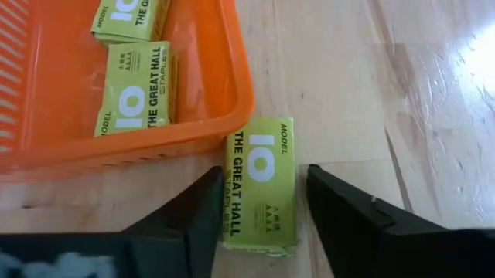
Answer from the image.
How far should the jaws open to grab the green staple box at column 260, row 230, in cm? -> Probably around 2.7 centimeters.
